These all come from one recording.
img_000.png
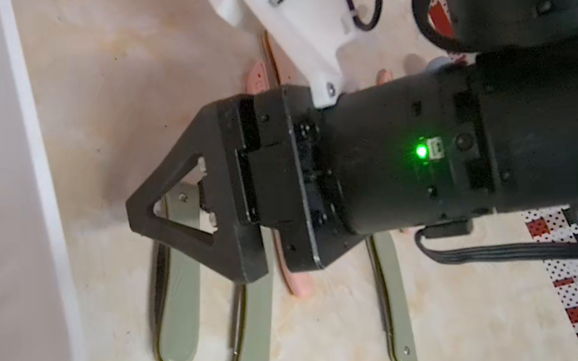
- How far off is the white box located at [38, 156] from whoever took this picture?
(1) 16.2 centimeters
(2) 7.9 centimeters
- 1
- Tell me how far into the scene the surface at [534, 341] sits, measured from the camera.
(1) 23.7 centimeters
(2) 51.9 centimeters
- 2
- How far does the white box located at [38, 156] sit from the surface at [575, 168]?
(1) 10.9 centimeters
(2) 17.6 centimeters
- 2
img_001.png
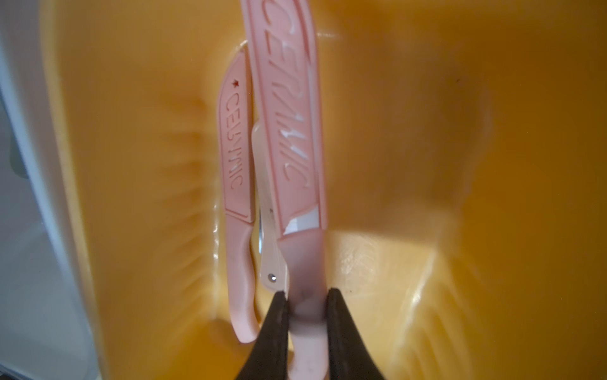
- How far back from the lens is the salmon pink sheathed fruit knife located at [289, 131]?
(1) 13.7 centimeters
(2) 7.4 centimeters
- 2
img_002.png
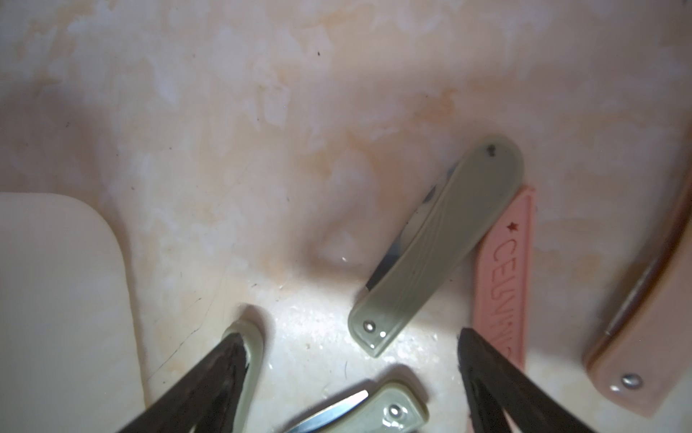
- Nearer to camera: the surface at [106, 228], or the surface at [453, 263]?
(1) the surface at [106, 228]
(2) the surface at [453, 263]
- 2
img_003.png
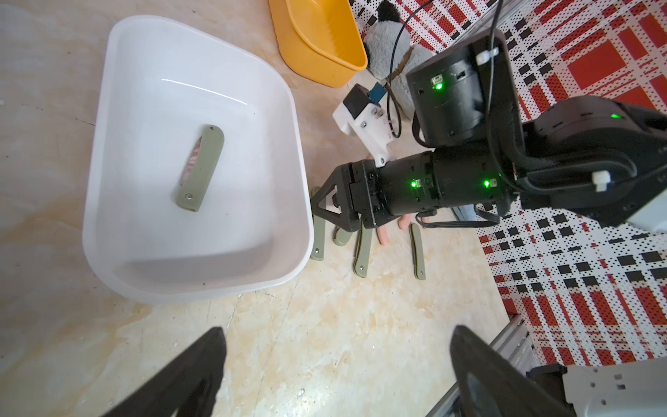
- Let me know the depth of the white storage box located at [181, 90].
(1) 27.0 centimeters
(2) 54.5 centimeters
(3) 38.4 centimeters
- 1
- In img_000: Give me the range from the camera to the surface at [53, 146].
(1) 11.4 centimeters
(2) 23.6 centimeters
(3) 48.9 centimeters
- 2
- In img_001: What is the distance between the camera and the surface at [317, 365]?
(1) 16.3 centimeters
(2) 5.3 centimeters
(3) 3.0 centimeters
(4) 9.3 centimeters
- 4
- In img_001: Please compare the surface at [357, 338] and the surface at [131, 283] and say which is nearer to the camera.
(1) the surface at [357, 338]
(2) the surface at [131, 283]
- 1
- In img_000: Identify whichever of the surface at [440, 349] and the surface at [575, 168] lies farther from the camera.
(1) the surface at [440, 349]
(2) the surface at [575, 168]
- 1
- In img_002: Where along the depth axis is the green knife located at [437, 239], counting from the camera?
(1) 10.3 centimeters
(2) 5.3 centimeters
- 1
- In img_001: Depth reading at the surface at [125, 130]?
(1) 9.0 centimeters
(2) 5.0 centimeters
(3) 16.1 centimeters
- 1
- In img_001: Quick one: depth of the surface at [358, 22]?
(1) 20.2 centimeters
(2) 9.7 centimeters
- 2
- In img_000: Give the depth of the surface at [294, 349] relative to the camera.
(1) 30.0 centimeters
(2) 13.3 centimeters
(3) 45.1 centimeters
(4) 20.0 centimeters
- 1
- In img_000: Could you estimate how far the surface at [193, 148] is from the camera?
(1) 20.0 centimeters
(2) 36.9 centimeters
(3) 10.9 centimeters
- 1
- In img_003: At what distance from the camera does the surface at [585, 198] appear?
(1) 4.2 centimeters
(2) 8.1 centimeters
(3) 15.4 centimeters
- 3
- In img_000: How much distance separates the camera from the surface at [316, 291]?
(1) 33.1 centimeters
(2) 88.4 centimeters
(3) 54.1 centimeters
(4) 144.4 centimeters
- 1
